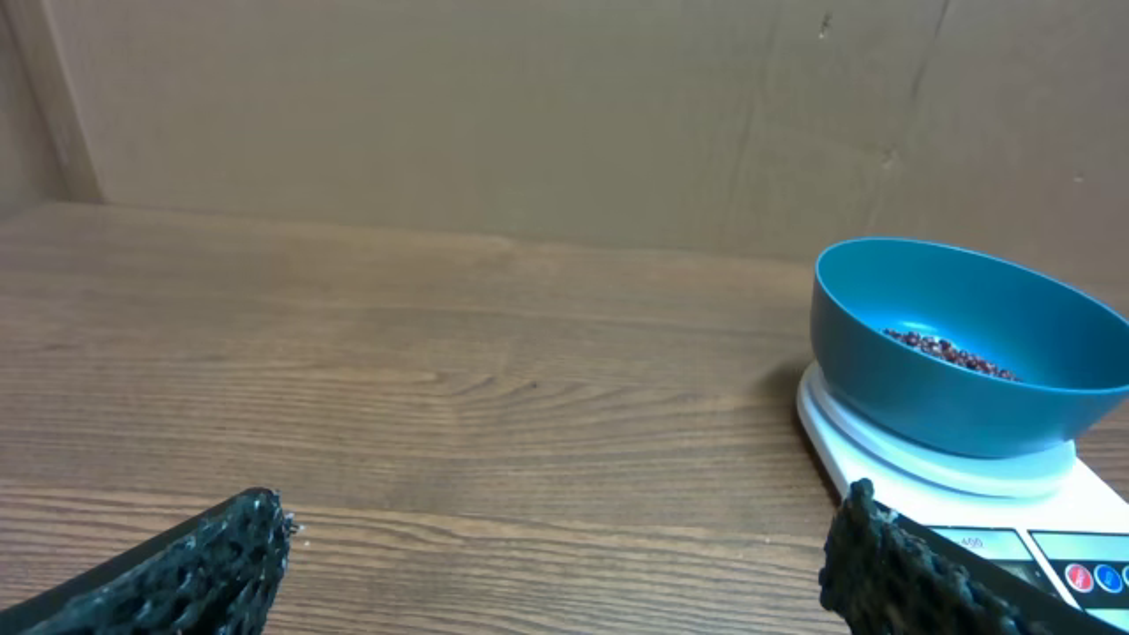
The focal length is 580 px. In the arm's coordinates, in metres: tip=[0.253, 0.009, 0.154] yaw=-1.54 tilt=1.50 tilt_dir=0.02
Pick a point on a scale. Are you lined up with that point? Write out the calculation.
Scale: pixel (1029, 510)
Where the gripper would land, going straight down: below the image
Offset right in the image ≈ 0.255 m
Offset up in the image ≈ 0.141 m
Image right, in the arm's axes = (cos(yaw), sin(yaw)) = (cos(-1.54), sin(-1.54)) = (0.031, -1.000)
Image up, in the arm's axes = (-sin(yaw), cos(yaw)) = (1.000, 0.031)
Move = offset right × image right + offset up × image up = 0.255 × (0.031, -1.000) + 0.141 × (1.000, 0.031) = (0.149, -0.251) m
New position = tip + move = (0.253, 0.009) + (0.149, -0.251) = (0.402, -0.242) m
Distance to move = √(0.149² + (-0.251)²) = 0.292 m
Lined up (within 0.02 m)? 0.292 ≥ 0.02, so no
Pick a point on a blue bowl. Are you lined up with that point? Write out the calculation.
Blue bowl: pixel (946, 291)
Where the gripper would land, going straight down: below the image
Offset right in the image ≈ 0.272 m
Offset up in the image ≈ 0.284 m
Image right, in the arm's axes = (cos(yaw), sin(yaw)) = (cos(-1.54), sin(-1.54)) = (0.031, -1.000)
Image up, in the arm's axes = (-sin(yaw), cos(yaw)) = (1.000, 0.031)
Move = offset right × image right + offset up × image up = 0.272 × (0.031, -1.000) + 0.284 × (1.000, 0.031) = (0.292, -0.263) m
New position = tip + move = (0.253, 0.009) + (0.292, -0.263) = (0.545, -0.254) m
Distance to move = √(0.292² + (-0.263)²) = 0.393 m
Lined up (within 0.02 m)? 0.393 ≥ 0.02, so no
